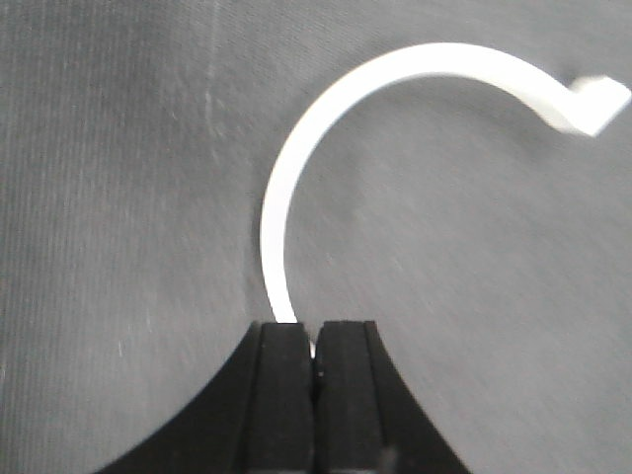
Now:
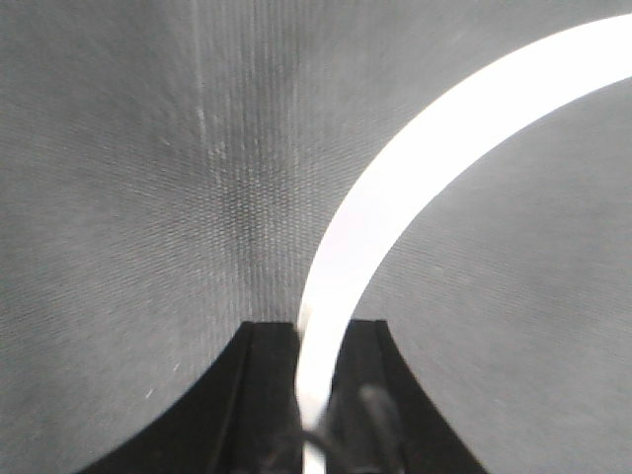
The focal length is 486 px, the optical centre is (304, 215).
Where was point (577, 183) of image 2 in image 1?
[520, 201]
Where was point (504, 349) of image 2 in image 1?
[446, 344]
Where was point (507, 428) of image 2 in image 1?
[443, 421]
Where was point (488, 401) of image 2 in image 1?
[428, 392]
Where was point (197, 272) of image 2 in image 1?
[183, 235]
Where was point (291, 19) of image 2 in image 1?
[295, 29]
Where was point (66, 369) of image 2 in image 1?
[48, 311]
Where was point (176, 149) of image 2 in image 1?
[182, 124]
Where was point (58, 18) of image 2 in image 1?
[101, 0]
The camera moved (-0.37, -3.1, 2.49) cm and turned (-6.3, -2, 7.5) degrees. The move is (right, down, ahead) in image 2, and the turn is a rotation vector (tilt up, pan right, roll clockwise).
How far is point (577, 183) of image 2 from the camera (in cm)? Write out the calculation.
Same point in image 1: (520, 201)
Lens distortion: small
Corrected for the turn = (520, 201) rotated by (6.3, 2, -7.5) degrees = (536, 116)
Disparity in y = 116 − 183 = -67 px
Pixels from centre = 116 − 215 = -99 px
Depth = (focal length × move down − pixels from centre × move ahead) / disparity = (486 × (-3.1) − (-99) × 2.49) / (-67) = (-1506.6 − (-246.51)) / (-67) = -1260.09 / (-67) = 18.8 cm
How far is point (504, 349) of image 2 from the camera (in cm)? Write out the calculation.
Same point in image 1: (446, 344)
Lens distortion: small
Corrected for the turn = (446, 344) rotated by (6.3, 2, -7.5) degrees = (474, 269)
Disparity in y = 269 − 349 = -80 px
Pixels from centre = 269 − 215 = 54 px
Depth = (focal length × move down − pixels from centre × move ahead) / disparity = (486 × (-3.1) − 54 × 2.49) / (-80) = (-1506.6 − 134.46) / (-80) = -1641.06 / (-80) = 20.5 cm
